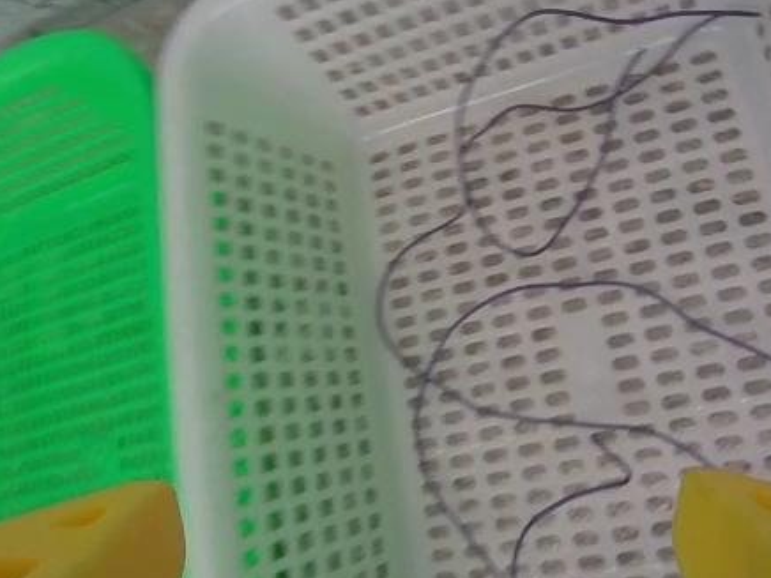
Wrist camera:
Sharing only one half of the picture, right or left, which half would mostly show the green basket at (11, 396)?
left
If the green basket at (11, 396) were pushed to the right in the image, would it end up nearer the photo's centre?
yes
